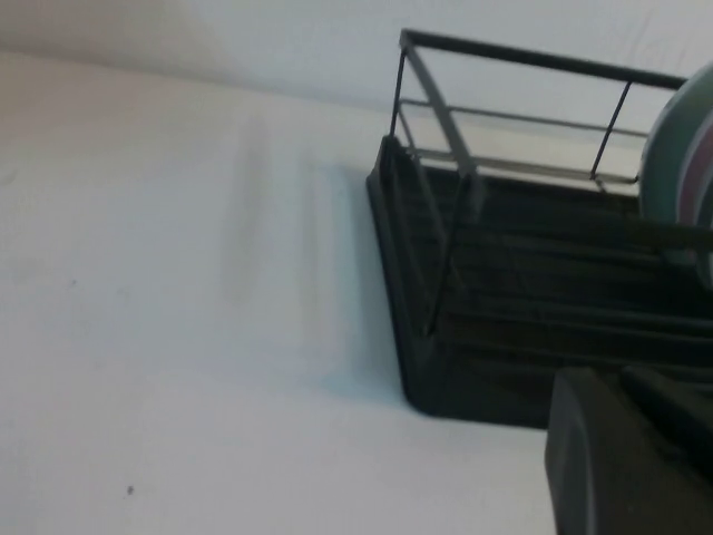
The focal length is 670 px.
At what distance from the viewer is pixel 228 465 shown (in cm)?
30.6

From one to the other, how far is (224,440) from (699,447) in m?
0.26

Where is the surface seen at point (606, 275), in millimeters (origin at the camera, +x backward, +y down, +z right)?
(-460, 0, 174)

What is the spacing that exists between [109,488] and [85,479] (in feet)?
0.04

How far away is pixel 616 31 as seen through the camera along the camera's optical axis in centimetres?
63.9

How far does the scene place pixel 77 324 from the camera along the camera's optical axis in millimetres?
370

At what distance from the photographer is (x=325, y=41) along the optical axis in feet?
2.09

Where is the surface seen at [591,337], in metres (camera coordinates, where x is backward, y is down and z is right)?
(-0.369, 0.033, 0.131)

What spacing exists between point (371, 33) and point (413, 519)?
0.48 metres

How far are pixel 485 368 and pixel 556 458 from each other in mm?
235

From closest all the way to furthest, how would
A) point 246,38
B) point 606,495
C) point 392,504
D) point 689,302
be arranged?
point 606,495 < point 392,504 < point 689,302 < point 246,38

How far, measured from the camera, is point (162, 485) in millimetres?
292

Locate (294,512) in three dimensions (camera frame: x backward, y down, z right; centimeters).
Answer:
(-29.0, 10.1, -2.3)

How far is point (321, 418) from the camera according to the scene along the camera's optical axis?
0.34 m

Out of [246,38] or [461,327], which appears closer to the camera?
[461,327]

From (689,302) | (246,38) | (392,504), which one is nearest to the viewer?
(392,504)

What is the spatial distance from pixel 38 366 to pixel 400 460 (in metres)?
0.19

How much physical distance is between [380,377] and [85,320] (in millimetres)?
166

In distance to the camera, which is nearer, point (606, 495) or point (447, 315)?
point (606, 495)

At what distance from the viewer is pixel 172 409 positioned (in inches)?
12.96

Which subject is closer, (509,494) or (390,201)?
(509,494)

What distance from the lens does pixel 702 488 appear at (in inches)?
3.02

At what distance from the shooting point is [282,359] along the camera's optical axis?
37.1cm
